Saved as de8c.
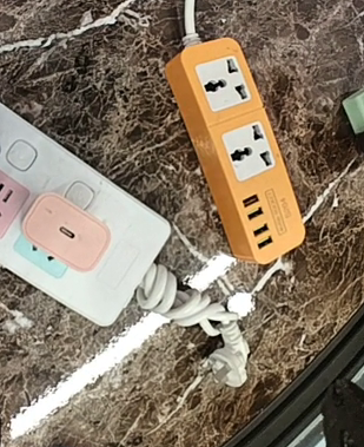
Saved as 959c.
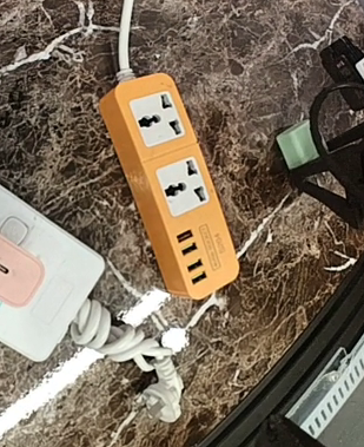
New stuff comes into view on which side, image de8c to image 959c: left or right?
right

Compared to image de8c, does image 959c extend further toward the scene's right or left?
right

